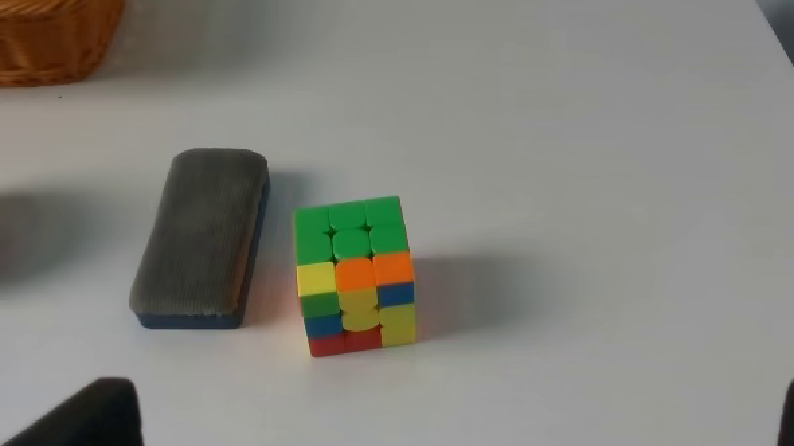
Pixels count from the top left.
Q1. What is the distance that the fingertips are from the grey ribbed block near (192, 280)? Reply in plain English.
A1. The grey ribbed block near (192, 280) is located 0.319 meters from the end effector's fingertips.

